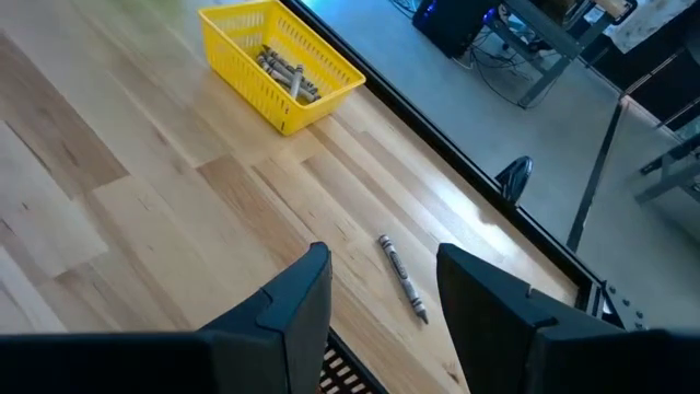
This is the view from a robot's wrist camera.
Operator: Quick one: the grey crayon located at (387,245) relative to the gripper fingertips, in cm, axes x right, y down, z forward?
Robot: (1.9, 2.8, 23.8)
